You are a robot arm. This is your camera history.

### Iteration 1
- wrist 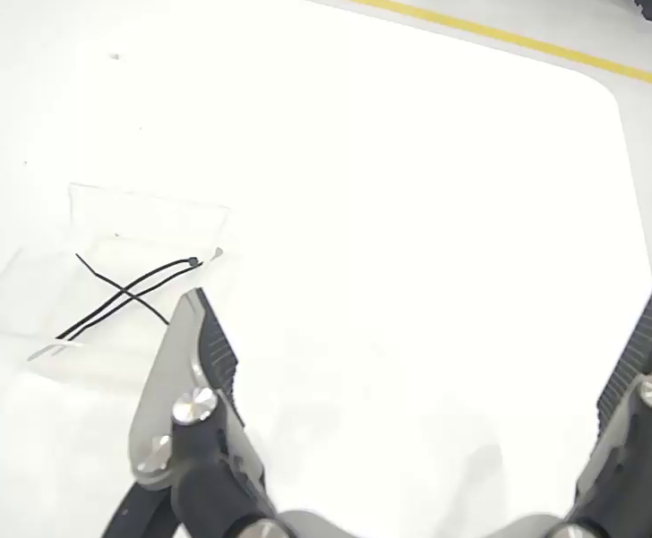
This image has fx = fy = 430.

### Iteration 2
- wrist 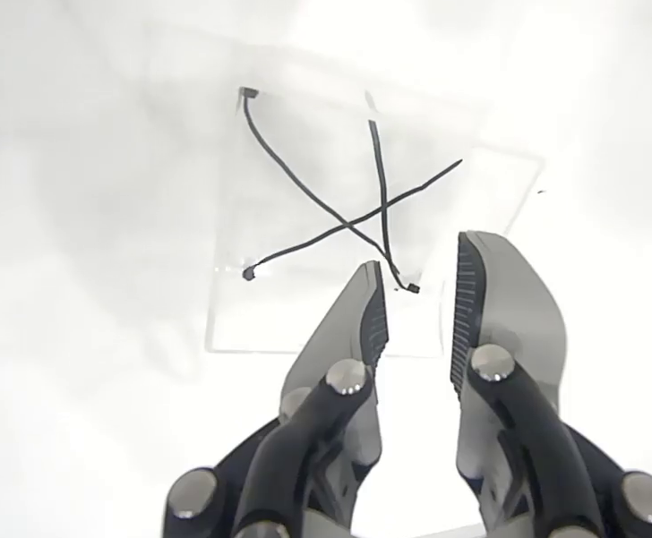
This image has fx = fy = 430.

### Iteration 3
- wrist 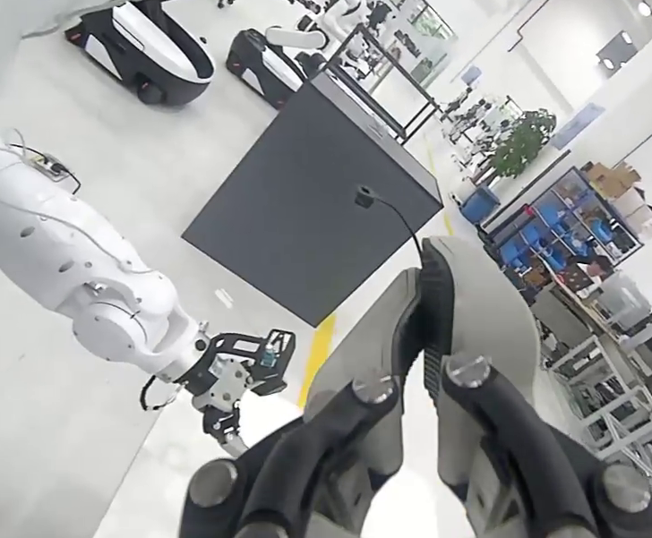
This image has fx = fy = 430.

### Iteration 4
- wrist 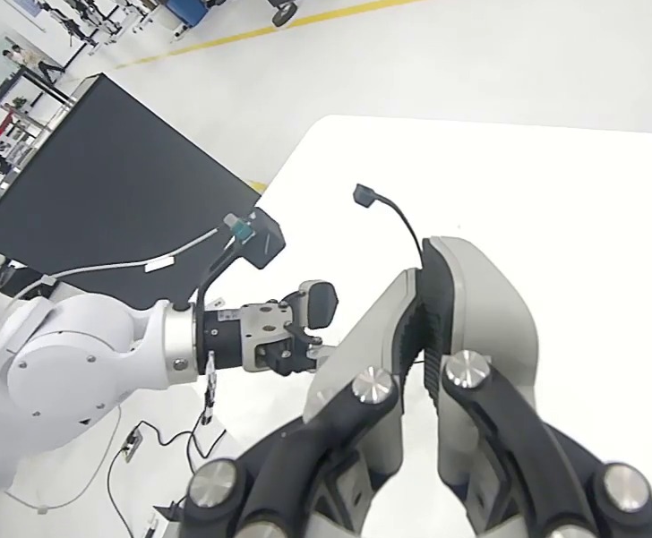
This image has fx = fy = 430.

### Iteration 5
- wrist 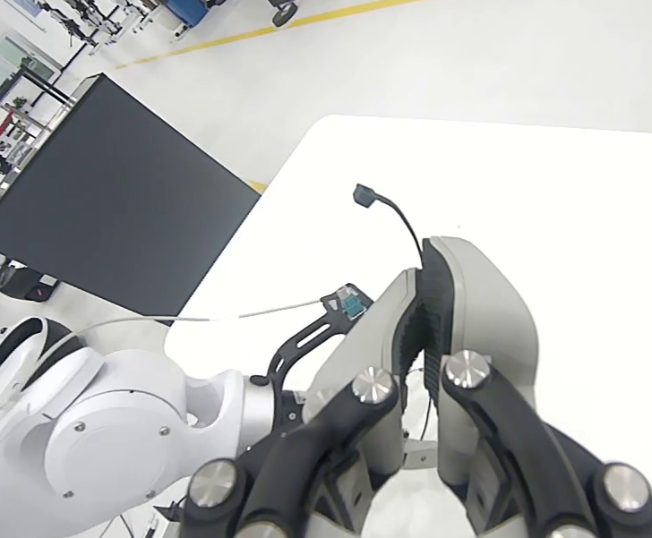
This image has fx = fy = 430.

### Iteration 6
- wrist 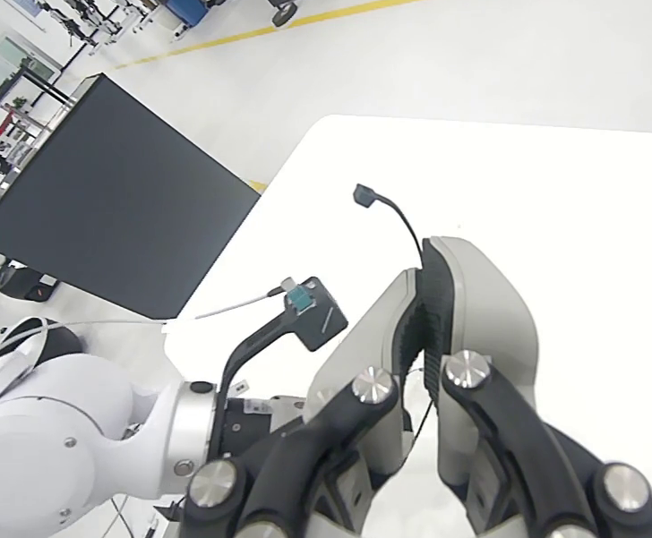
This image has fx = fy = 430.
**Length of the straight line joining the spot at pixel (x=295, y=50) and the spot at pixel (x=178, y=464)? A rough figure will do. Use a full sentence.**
The real-world distance between the spot at pixel (x=295, y=50) and the spot at pixel (x=178, y=464) is approximately 3828 millimeters.

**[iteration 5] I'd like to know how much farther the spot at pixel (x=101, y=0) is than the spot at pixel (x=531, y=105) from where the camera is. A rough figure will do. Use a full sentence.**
The spot at pixel (x=101, y=0) is more remote from the camera than the spot at pixel (x=531, y=105) by 4955 millimeters.

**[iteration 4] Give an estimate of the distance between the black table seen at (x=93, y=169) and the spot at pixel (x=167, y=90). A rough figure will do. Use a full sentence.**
The spot at pixel (x=167, y=90) lies at a distance from the black table seen at (x=93, y=169) of about 4075 millimeters.

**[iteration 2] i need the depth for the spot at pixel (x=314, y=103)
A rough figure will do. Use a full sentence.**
From the lens, the spot at pixel (x=314, y=103) is about 148 millimeters away.

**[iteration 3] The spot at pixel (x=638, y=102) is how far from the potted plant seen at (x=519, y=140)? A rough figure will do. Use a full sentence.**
As the crow flies, the potted plant seen at (x=519, y=140) to the spot at pixel (x=638, y=102) is 1697 millimeters.

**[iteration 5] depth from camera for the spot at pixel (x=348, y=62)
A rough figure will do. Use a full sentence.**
The camera sees the spot at pixel (x=348, y=62) at a depth of 2846 millimeters.

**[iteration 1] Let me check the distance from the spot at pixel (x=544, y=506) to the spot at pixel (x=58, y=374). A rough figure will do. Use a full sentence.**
A string stretched from the spot at pixel (x=544, y=506) to the spot at pixel (x=58, y=374) would measure 262 millimeters.

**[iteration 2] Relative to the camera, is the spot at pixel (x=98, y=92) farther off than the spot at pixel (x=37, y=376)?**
no

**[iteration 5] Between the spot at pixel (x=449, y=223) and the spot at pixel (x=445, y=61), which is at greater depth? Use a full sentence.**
When the spot at pixel (x=449, y=223) and the spot at pixel (x=445, y=61) are compared by camera distance, the farther is the spot at pixel (x=445, y=61).

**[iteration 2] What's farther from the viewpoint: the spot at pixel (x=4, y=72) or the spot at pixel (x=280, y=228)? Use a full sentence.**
Of the spot at pixel (x=4, y=72) and the spot at pixel (x=280, y=228), the one farther from the camera is the spot at pixel (x=280, y=228).

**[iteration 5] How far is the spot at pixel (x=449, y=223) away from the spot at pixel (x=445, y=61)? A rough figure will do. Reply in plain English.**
Straight-line distance, the spot at pixel (x=449, y=223) to the spot at pixel (x=445, y=61): 1907 millimeters.

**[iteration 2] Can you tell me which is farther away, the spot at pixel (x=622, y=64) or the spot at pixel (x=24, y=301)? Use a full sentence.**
Of the spot at pixel (x=622, y=64) and the spot at pixel (x=24, y=301), the camera is farther from the spot at pixel (x=24, y=301).

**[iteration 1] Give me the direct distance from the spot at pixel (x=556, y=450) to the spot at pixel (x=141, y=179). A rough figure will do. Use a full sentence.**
The spot at pixel (x=556, y=450) and the spot at pixel (x=141, y=179) sit about 323 millimeters from each other.

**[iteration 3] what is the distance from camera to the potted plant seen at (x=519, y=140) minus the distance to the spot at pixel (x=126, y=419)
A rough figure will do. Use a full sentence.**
Depth-wise, the potted plant seen at (x=519, y=140) exceeds the spot at pixel (x=126, y=419) by 4835 millimeters.

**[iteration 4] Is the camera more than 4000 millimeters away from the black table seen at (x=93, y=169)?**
no

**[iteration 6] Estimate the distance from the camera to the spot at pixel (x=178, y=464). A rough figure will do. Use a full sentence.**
Measured from the camera, the spot at pixel (x=178, y=464) is 290 millimeters away.

